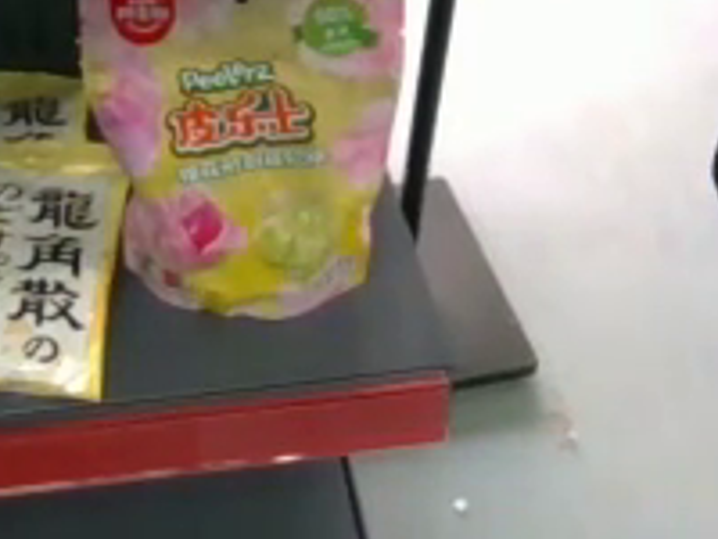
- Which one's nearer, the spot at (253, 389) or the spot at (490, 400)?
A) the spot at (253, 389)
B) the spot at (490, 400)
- A
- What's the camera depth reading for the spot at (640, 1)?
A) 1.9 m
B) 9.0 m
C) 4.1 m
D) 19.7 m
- A
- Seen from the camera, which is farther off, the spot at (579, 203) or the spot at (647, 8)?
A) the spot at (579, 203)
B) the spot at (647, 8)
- B
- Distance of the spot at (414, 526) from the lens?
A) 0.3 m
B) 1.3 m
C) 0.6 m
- B
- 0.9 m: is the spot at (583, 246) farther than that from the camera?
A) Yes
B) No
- A
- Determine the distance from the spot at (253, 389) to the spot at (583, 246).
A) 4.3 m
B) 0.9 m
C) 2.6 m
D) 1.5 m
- B
